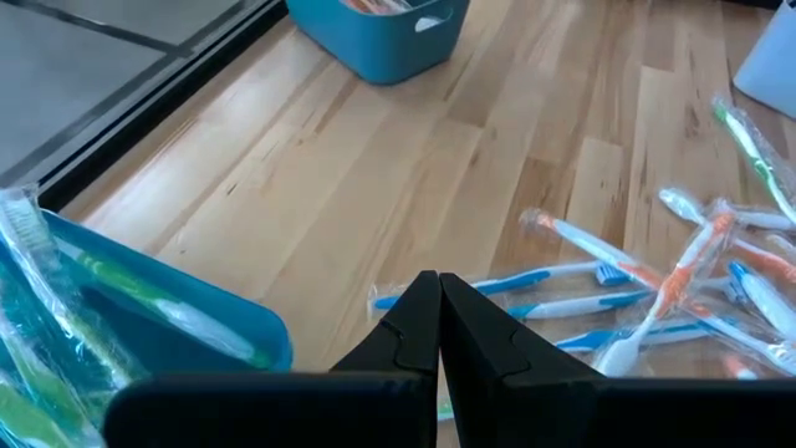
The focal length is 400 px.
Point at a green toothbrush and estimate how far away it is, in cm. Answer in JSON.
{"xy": [180, 315], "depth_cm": 22.1}
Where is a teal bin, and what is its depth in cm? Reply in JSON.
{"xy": [388, 47], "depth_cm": 36.4}
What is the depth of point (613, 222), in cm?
31.2
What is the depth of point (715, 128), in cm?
37.9
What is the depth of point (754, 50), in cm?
39.4
